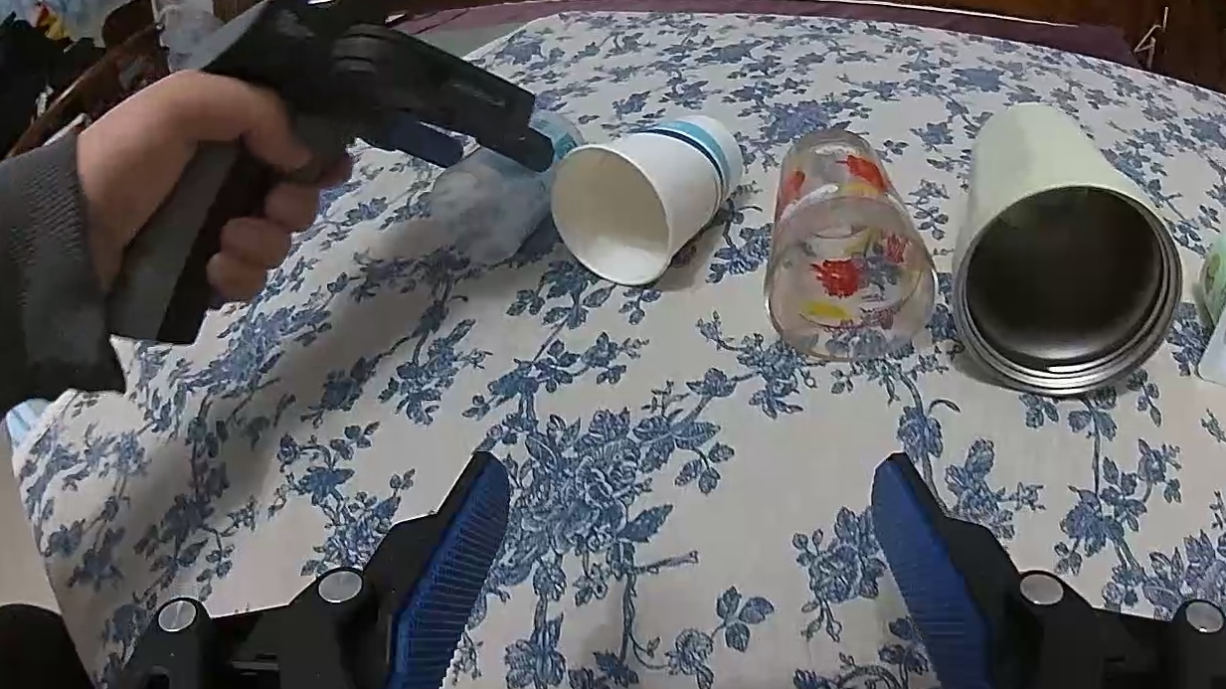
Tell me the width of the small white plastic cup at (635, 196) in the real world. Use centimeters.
About 6.1 centimeters, judging by the image.
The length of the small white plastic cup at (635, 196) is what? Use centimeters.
9.7 centimeters or so.
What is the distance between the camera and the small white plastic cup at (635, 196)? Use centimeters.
Roughly 26.8 centimeters.
